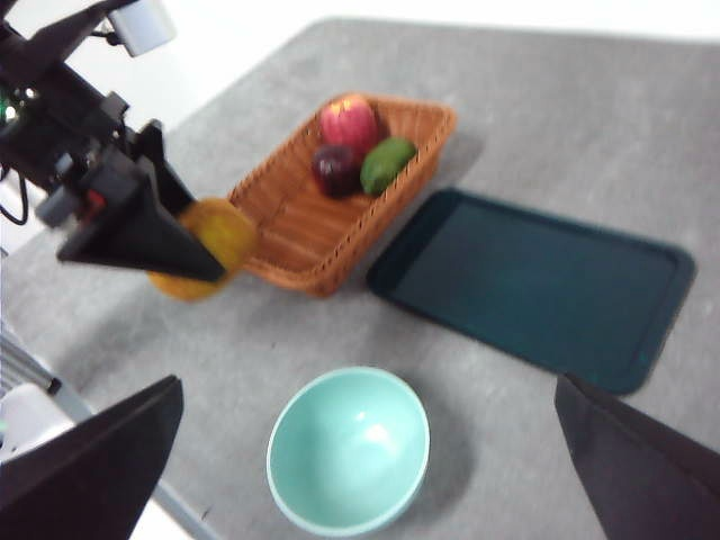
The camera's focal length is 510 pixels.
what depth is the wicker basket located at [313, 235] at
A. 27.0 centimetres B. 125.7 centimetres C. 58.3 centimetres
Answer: C
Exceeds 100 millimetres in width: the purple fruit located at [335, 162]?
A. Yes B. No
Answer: B
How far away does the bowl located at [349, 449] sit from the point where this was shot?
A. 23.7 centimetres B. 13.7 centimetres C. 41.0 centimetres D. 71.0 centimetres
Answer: C
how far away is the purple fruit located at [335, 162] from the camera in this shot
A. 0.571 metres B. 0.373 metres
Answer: A
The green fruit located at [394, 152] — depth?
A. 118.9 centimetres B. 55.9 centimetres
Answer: B
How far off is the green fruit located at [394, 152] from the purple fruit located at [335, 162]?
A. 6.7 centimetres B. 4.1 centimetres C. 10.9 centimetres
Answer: A
